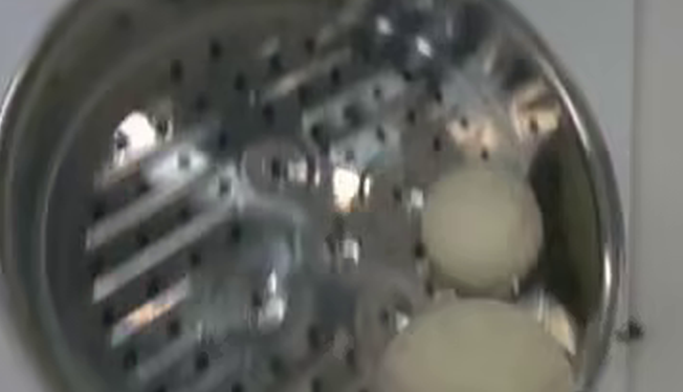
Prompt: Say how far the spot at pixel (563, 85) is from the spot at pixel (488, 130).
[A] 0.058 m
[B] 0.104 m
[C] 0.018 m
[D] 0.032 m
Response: [A]

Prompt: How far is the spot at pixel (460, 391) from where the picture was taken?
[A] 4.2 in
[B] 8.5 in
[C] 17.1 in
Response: [B]

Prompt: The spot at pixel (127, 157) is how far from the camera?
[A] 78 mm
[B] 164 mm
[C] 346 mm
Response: [C]

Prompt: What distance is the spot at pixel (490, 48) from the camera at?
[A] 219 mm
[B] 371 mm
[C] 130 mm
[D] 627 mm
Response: [B]

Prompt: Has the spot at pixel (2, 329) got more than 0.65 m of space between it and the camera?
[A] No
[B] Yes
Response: [A]

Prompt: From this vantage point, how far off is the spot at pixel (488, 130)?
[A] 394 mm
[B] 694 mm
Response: [A]

